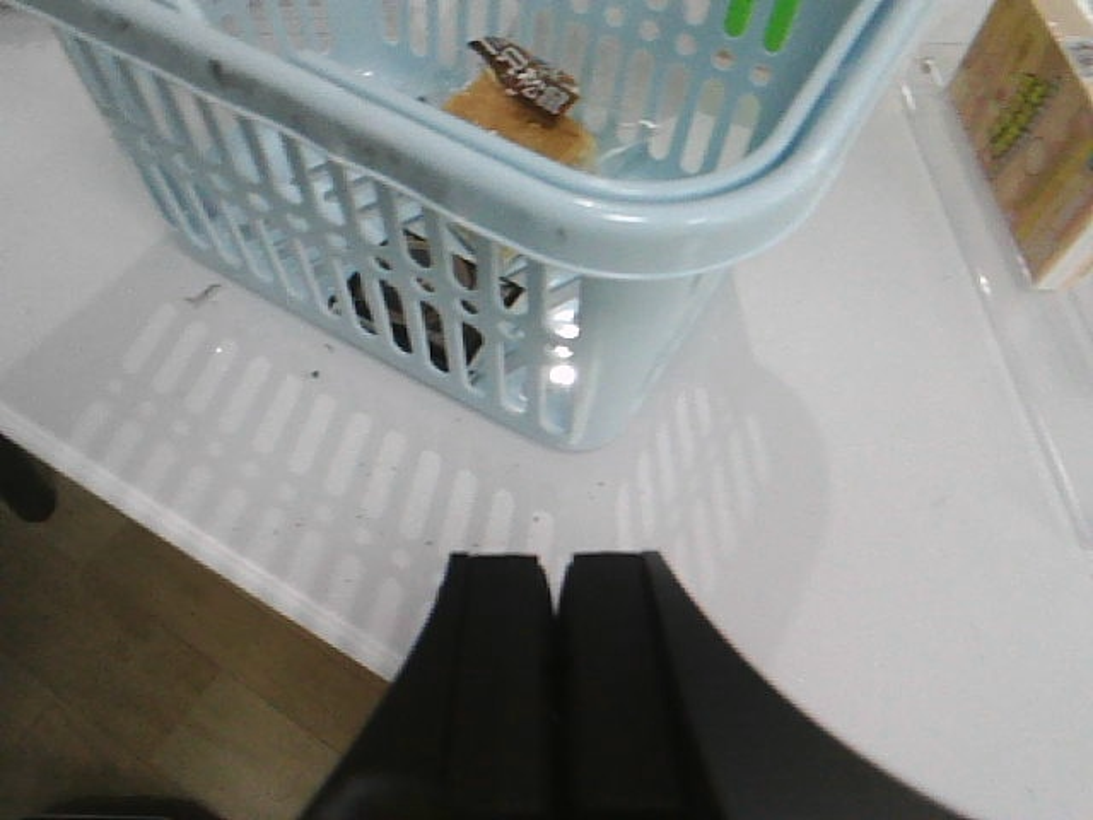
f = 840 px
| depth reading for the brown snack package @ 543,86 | 41 centimetres |
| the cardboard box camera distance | 44 centimetres |
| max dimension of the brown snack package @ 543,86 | 6 centimetres |
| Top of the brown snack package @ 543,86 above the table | 8 centimetres |
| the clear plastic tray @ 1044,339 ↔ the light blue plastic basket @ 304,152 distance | 37 centimetres |
